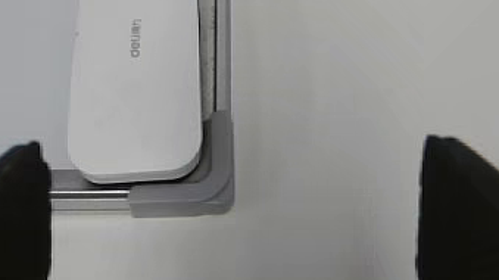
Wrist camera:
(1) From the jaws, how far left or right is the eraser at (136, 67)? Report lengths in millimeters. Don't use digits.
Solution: Left by forty-four millimetres.
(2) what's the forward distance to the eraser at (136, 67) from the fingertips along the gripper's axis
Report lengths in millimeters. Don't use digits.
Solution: Two hundred twenty-four millimetres.
